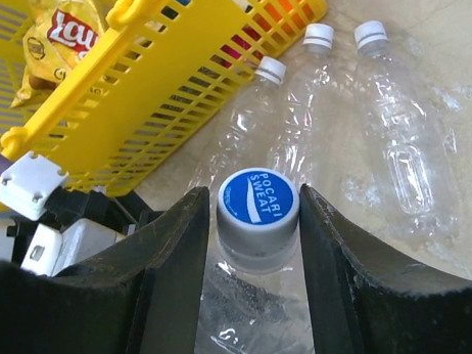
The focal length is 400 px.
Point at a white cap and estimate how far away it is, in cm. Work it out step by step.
Position in the image: (257, 196)
Edges: (258, 168), (258, 273)
Size in the image = 273 - 168 = 105 px
Physical size ~ 3.7 cm
Depth = focal length * physical size / size in the image = 400 * 3.7 / 105 = 14.1 cm
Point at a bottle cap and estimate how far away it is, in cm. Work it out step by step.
Position in the image: (271, 69)
Edges: (259, 63), (284, 75)
Size in the image = sqrt((284 - 259)**2 + (75 - 63)**2) = 28 px
Physical size ~ 3.1 cm
Depth = focal length * physical size / size in the image = 400 * 3.1 / 28 = 44.3 cm
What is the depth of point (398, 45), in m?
0.424
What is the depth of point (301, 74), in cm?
46.5
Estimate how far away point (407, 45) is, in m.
0.420
